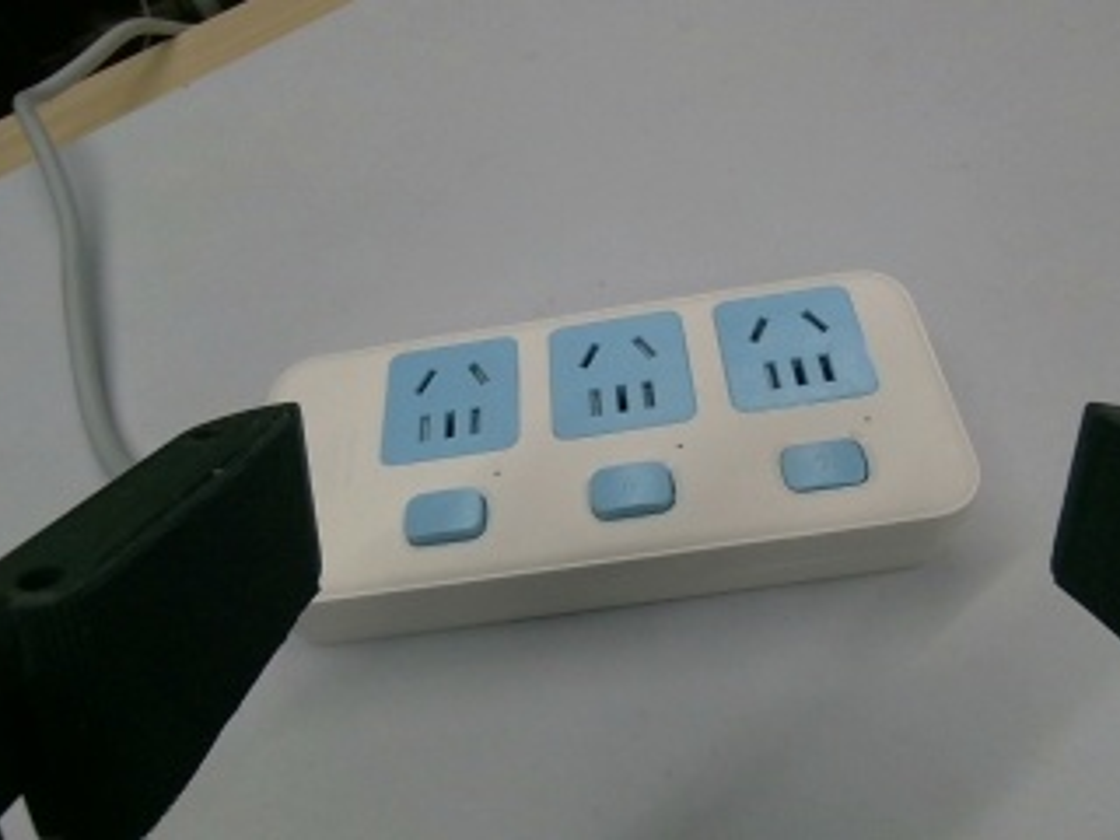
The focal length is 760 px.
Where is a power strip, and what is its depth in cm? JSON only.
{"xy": [705, 446], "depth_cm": 17.1}
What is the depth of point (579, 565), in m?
0.16
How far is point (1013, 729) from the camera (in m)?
0.16
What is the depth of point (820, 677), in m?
0.17
